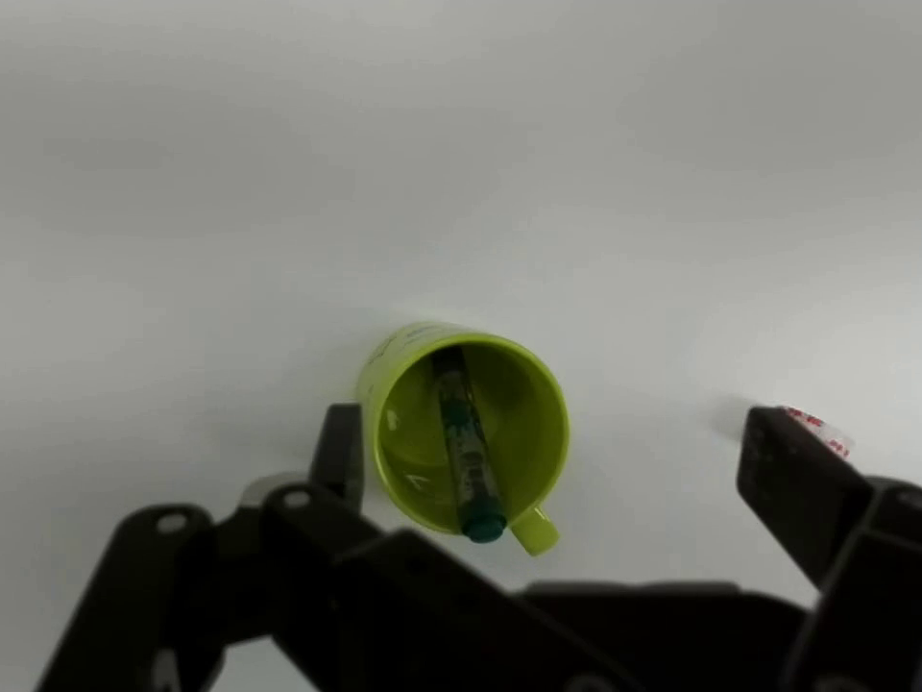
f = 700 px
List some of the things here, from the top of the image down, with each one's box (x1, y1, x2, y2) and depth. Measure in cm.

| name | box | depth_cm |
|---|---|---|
| green mug | [356, 322, 570, 556] | 34.4 |
| green marker | [430, 347, 506, 543] | 27.5 |

